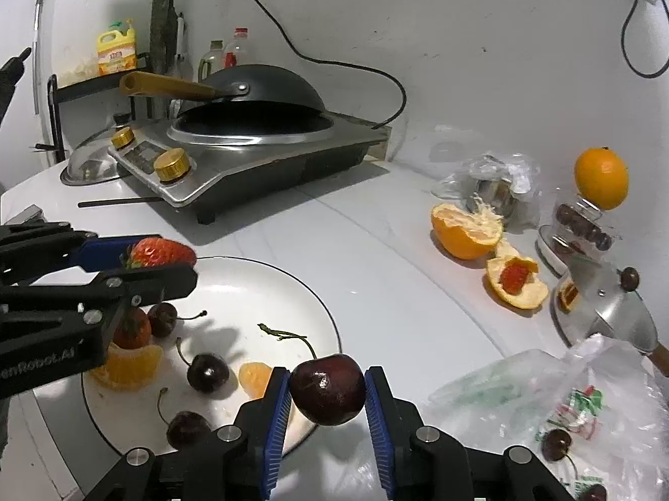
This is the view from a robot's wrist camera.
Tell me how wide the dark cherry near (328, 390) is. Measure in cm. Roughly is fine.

3

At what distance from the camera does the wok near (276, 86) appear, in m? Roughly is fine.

0.44

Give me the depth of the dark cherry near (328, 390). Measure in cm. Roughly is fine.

11

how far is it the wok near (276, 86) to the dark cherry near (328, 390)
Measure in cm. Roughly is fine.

51

